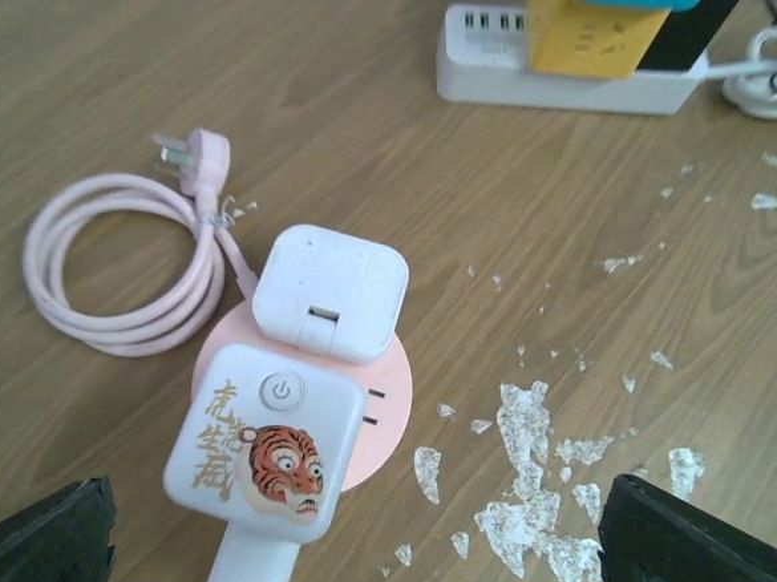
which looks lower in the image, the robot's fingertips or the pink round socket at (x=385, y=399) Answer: the robot's fingertips
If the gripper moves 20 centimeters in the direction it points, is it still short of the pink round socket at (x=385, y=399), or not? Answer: no
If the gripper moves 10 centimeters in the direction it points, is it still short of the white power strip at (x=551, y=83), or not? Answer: yes
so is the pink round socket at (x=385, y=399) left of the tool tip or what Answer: no
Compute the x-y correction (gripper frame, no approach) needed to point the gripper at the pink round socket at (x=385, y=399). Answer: right by 1.5 centimeters; down by 6.0 centimeters
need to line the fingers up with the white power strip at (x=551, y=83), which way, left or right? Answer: right
